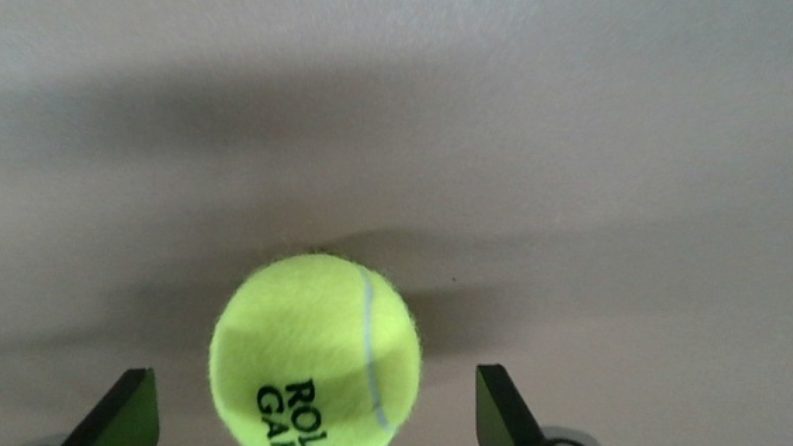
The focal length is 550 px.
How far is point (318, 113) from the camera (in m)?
0.189
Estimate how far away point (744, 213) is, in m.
0.199
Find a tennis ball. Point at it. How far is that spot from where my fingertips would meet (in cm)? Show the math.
Where the fingertips would meet: at (317, 382), depth ≈ 16.4 cm
Tennis ball: at (314, 349), depth ≈ 15.9 cm
Ahead = object depth − fingertip depth = 15.9 − 16.4 = -0.5 cm
Right of the fingertips ≈ -0.1 cm
Down from the fingertips ≈ -1.1 cm
Straight-line distance = √(ahead² + right² + down²) = √((-0.5)² + (-0.1)² + (-1.1)²) = 1.2 cm
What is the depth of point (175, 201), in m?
0.198
